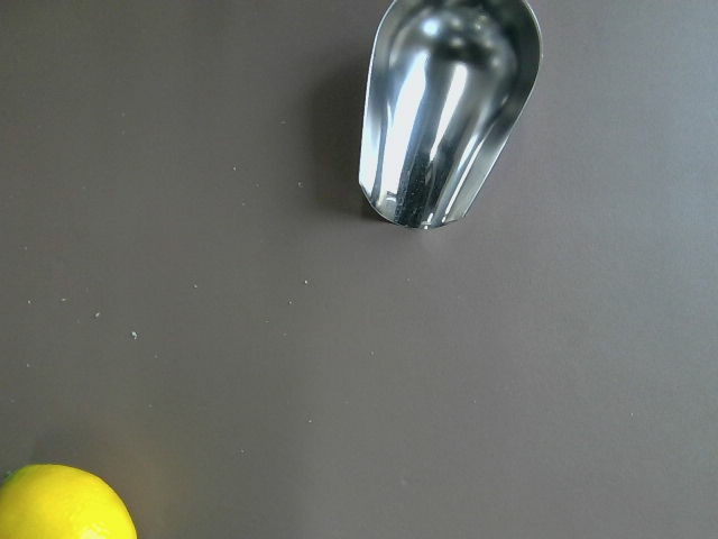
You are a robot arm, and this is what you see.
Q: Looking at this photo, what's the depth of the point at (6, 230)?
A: 0.340 m
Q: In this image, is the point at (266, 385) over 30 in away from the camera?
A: no
